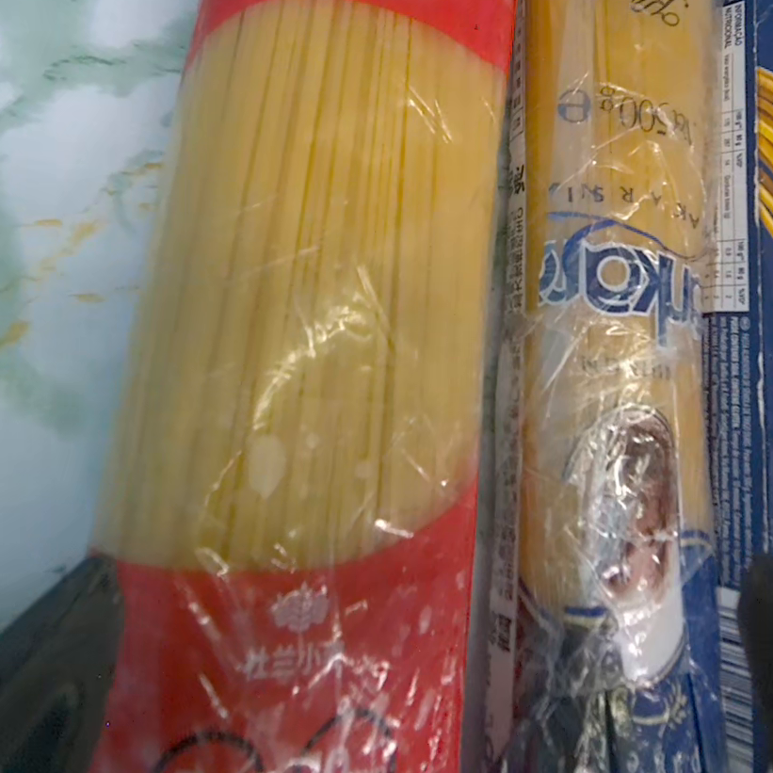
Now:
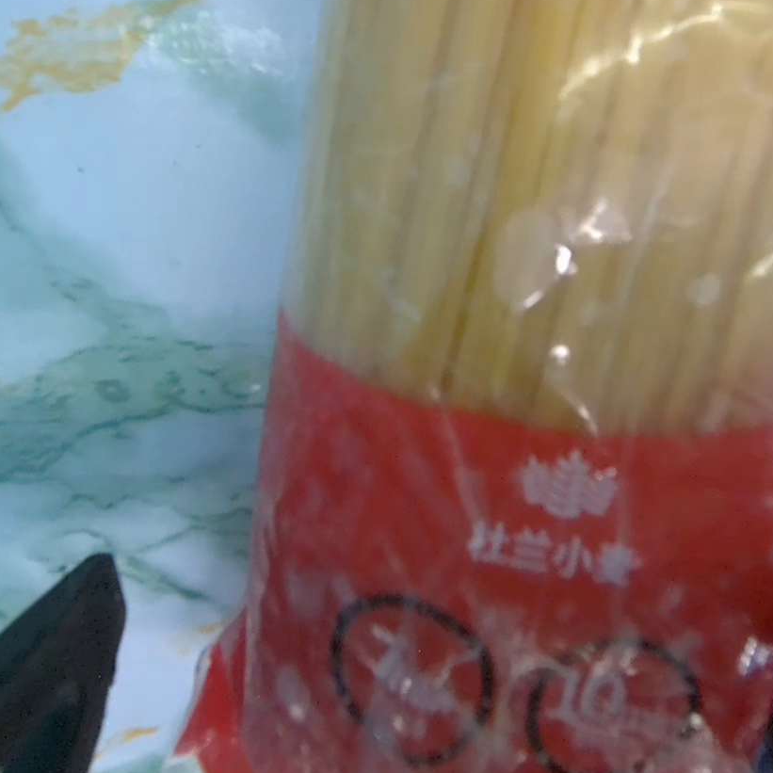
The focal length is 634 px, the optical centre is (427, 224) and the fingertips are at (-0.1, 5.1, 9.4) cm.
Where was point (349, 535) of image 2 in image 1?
[156, 700]
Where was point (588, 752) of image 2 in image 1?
out of view
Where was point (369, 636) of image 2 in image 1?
out of view
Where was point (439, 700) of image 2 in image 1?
out of view
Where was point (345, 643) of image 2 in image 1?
out of view
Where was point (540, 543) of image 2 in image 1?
[288, 654]
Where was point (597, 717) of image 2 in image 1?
out of view
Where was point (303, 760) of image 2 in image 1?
out of view
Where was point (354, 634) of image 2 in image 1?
out of view
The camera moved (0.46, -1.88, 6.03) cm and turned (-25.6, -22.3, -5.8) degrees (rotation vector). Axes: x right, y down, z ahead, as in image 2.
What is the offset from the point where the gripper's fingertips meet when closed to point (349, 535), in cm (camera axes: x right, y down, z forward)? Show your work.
Same point in image 1: (156, 700)
Lens distortion: small
Corrected for the turn = (156, 700) rotated by (25.6, 22.3, 5.8) degrees = (420, 319)
Disparity in y = 319 - 535 = -216 px
Pixels from centre = 319 - 224 = 95 px
Depth = (focal length * move down - pixels from centre * move ahead) / disparity = (634 * (-1.88) - 95 * 6.03) / (-216) = (-1191.92 - 572.85) / (-216) = -1764.77 / (-216) = 8.2 cm
Right of the camera ≈ -1.0 cm
Down from the camera ≈ 3.8 cm
Offset = (right, down, depth) - fingertips = (-1.0, 3.8, 8.2) - (-0.1, 5.1, 9.4) = (-0.9, -1.3, -1.2) cm
Would the fingertips close on that exact spot? maybe
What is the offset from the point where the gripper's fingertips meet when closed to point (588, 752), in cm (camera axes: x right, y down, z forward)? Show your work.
Same point in image 1: out of view, so can't triangulate
Depth ≈ 7.6 cm
Right of the camera ≈ 1.9 cm
Down from the camera ≈ 6.0 cm
Offset = (right, down, depth) - fingertips = (1.9, 6.0, 7.6) - (-0.1, 5.1, 9.4) = (2.0, 0.9, -1.8) cm
Would the fingertips close on that exact spot? yes
